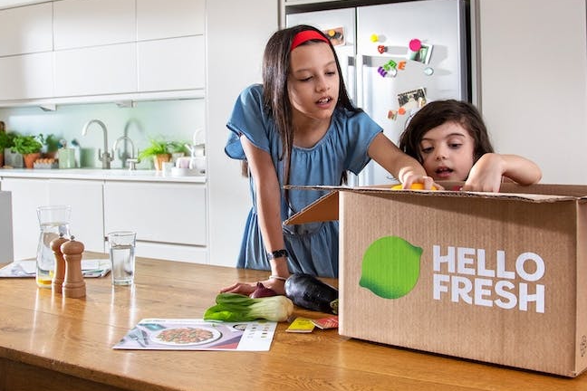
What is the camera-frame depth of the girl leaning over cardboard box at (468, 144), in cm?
176.2
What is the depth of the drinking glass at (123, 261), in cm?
158.5
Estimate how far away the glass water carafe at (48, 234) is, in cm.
165.8
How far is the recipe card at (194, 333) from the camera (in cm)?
121.0
